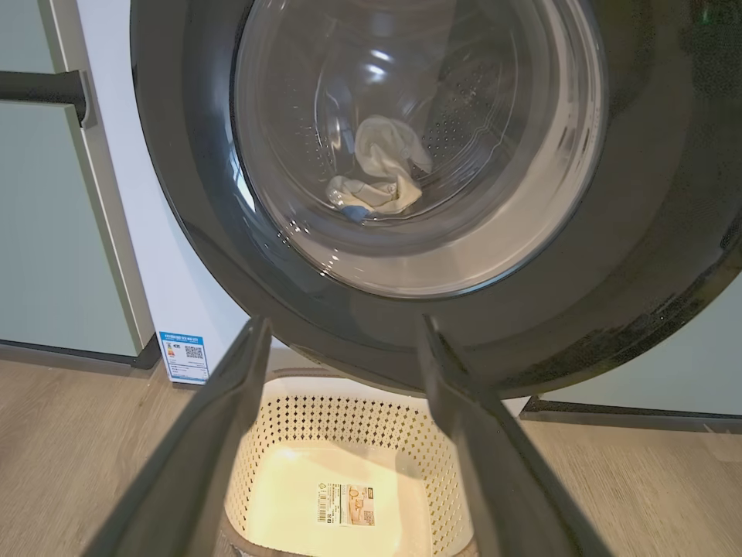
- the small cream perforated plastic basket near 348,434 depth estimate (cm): 57.1
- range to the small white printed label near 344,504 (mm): 513
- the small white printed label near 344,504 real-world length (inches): 3.0
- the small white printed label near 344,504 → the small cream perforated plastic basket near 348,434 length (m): 0.092
